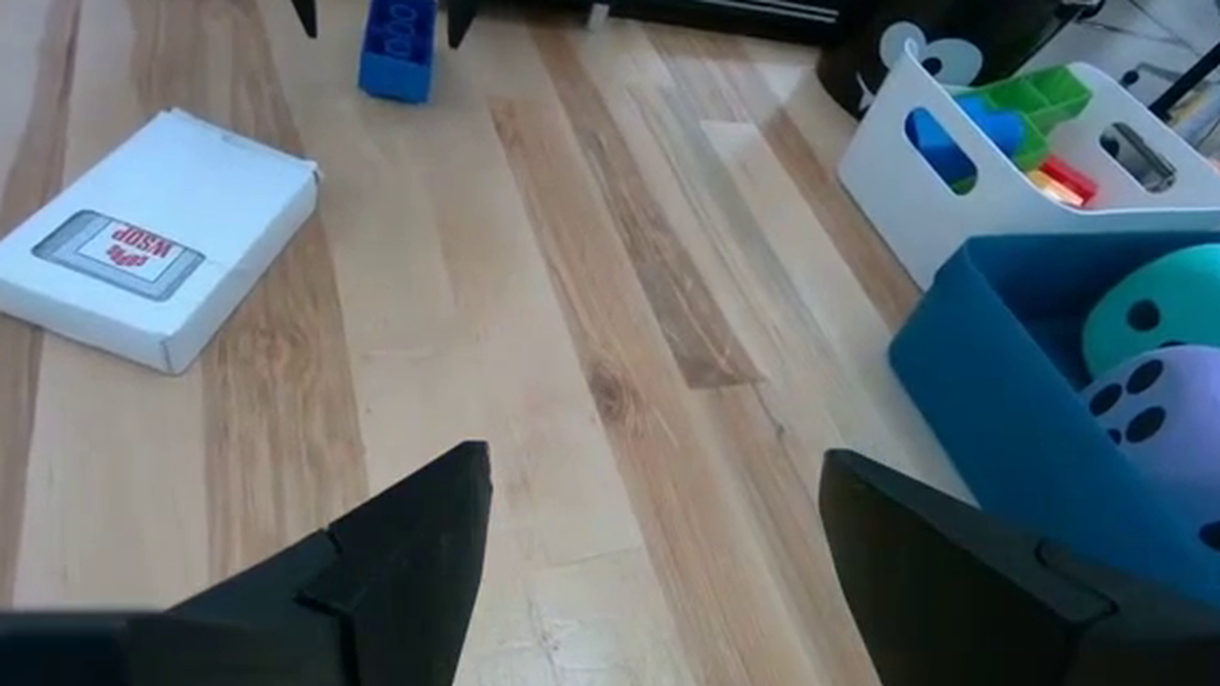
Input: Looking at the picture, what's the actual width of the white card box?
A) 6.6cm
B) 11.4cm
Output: A
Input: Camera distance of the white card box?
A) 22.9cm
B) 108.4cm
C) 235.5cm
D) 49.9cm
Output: A
